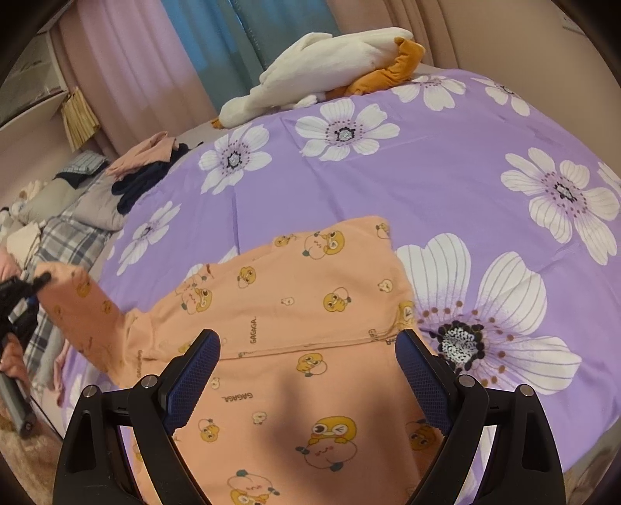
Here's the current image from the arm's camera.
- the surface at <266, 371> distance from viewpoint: 196 mm
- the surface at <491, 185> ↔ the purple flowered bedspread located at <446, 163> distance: 86 mm
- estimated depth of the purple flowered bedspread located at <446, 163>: 307 mm
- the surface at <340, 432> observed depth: 142 mm
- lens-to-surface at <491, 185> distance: 247 mm
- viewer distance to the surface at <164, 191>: 648 mm
